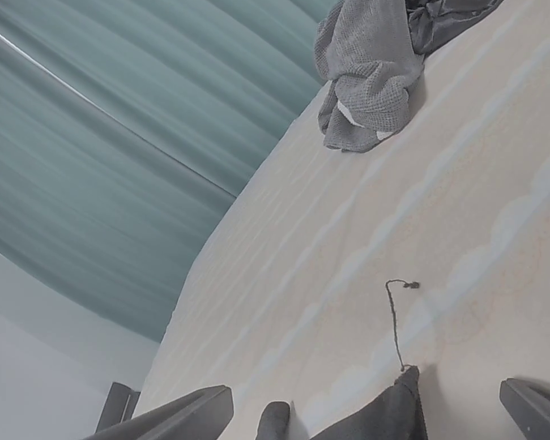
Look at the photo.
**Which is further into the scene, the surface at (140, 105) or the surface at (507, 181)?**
the surface at (140, 105)

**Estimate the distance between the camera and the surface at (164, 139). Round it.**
1.6 m

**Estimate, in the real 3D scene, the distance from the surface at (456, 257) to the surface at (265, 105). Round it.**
1.5 m

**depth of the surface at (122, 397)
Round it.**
2.0 m

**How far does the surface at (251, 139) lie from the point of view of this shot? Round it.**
1.6 m

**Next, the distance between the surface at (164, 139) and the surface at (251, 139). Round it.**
0.5 m

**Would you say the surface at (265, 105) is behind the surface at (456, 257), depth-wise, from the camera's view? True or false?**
true

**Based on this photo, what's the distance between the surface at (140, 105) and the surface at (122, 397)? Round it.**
2.0 m

